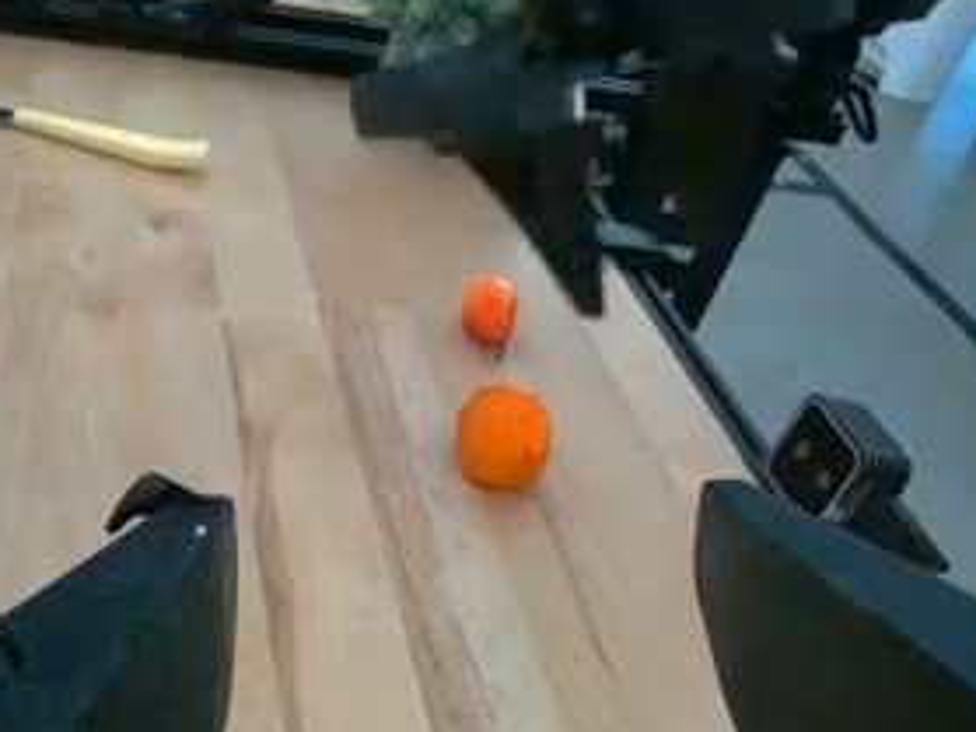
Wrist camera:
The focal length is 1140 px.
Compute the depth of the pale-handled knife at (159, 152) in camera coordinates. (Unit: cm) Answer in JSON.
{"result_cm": 61.4}
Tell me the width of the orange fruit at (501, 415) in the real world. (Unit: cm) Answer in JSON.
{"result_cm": 3.5}
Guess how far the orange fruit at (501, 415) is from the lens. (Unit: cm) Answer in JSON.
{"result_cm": 45.5}
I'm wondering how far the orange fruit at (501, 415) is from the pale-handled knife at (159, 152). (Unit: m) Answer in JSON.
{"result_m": 0.263}
